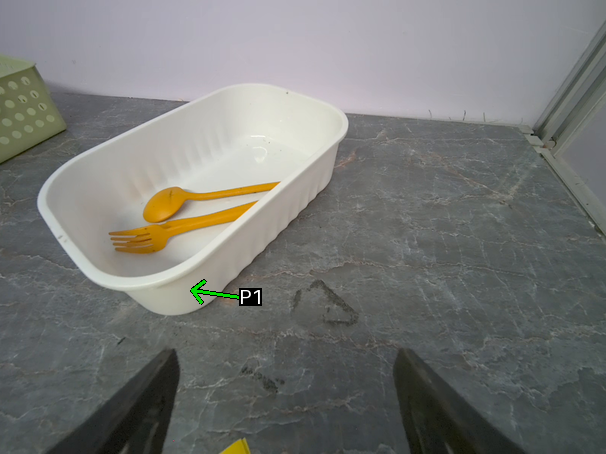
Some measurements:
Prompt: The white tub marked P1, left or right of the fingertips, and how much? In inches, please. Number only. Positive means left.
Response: +2.2

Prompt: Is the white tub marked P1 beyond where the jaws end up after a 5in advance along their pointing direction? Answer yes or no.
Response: no

